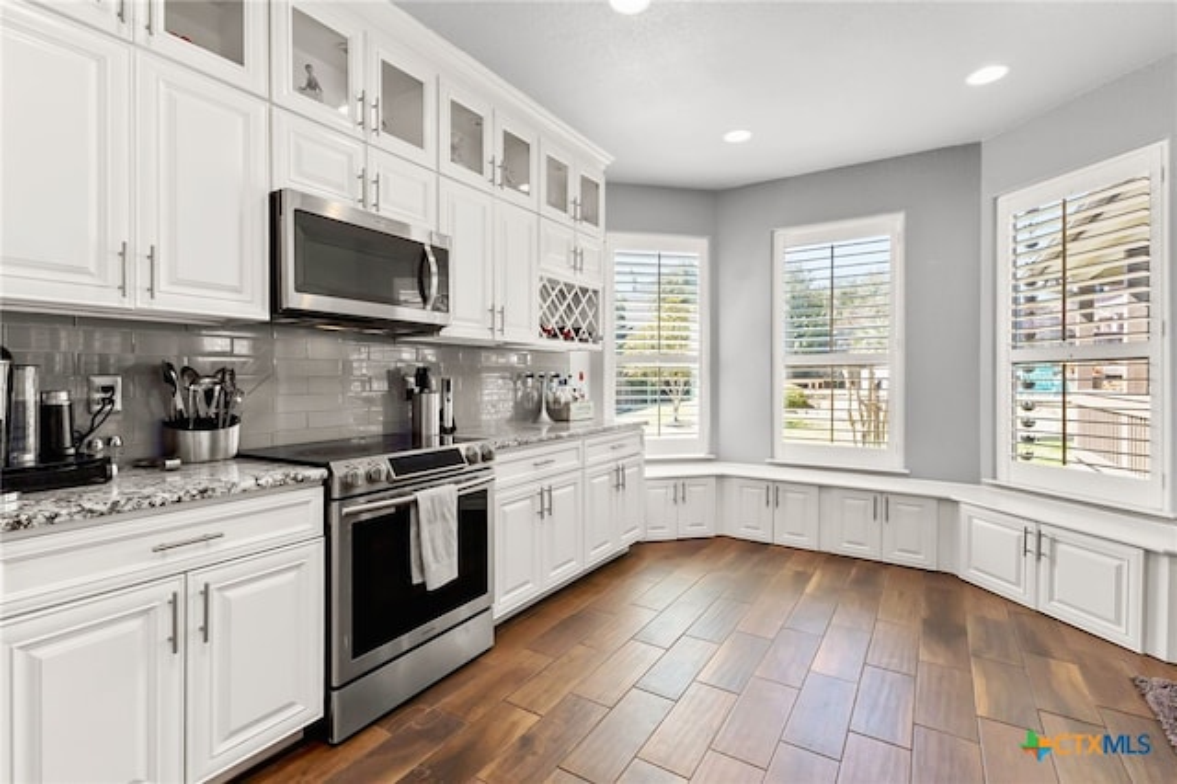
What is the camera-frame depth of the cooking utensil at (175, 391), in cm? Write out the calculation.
Opposite edges: (164, 360), (177, 421)
Real size parallel to the image plane ≈ 22.4 cm
Size in the image = sqrt((177 - 164)^2 + (421 - 360)^2) = 62 px
Focal length ≈ 570 px
Depth = focal length * real size / size in the image = 570 * 22.4 / 62 = 205.9 cm
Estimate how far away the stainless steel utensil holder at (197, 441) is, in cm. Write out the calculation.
Opposite edges: (162, 441), (240, 439)
Real size parallel to the image plane ≈ 27.9 cm
Size in the image = sqrt((240 - 162)^2 + (441 - 439)^2) = 78 px
Depth = focal length * real size / size in the image = 570 * 27.9 / 78 = 203.9 cm
